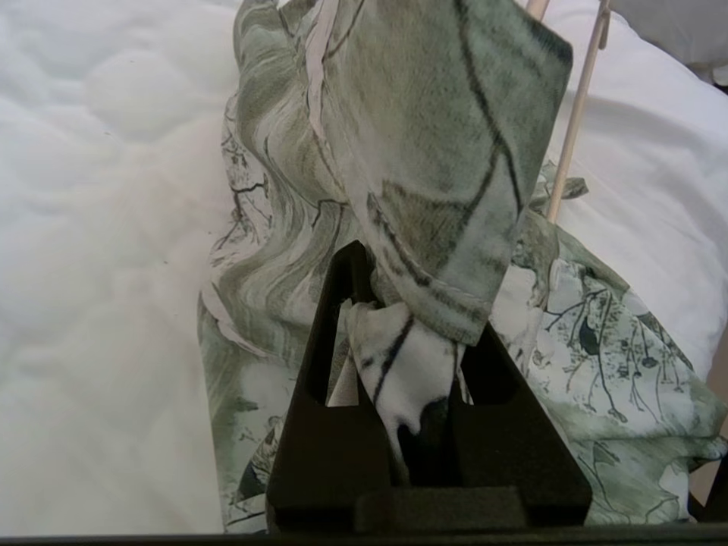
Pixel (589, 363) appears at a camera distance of 31.5 centimeters.
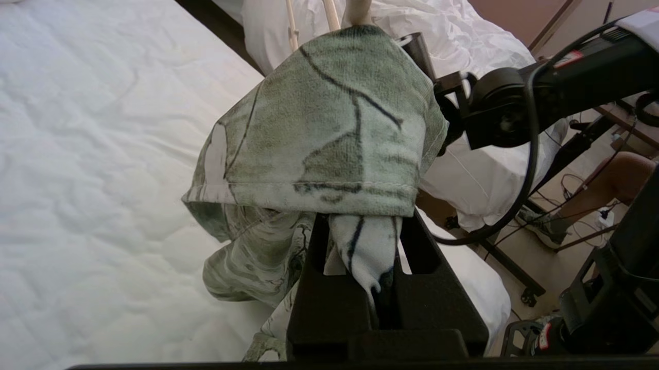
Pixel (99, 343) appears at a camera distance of 35.6 centimeters.
